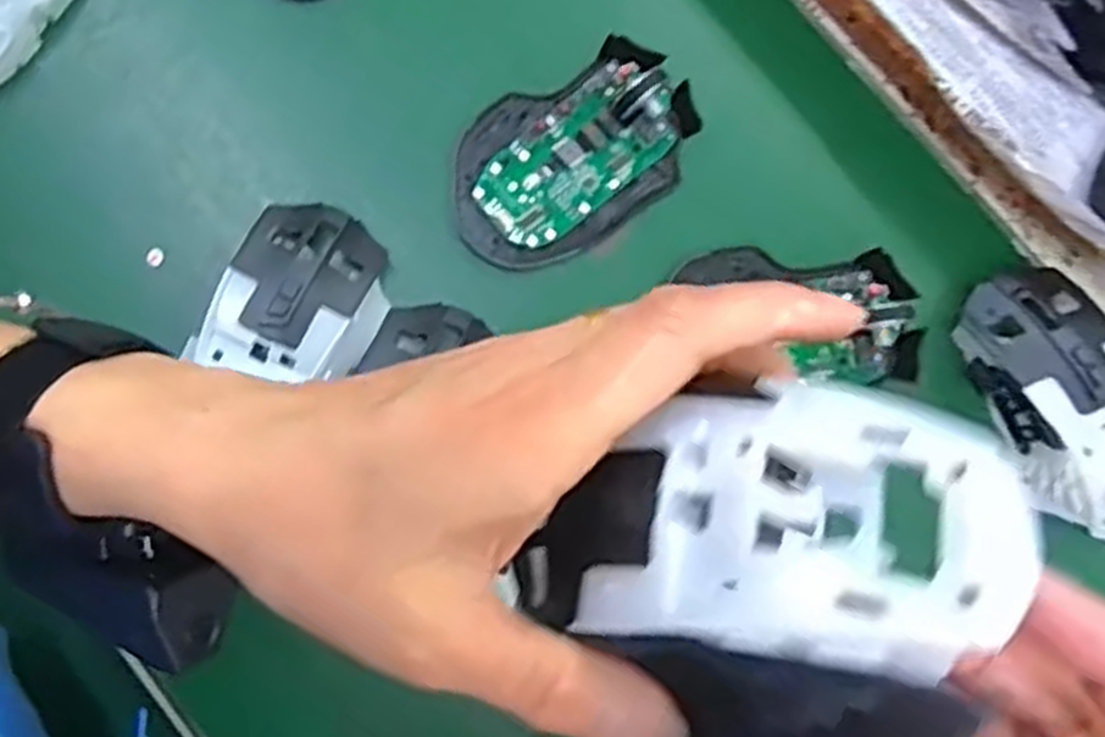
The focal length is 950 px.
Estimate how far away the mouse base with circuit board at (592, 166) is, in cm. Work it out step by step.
Opposite edges: (457, 225), (691, 90)
Actual size ≈ 11.8 cm
Size in pixels = √((691 - 457)² + (225 - 90)²) = 270 px
Distance = focal length · actual size / size in pixels = 950 · 11.8 / 270 = 41.5 cm
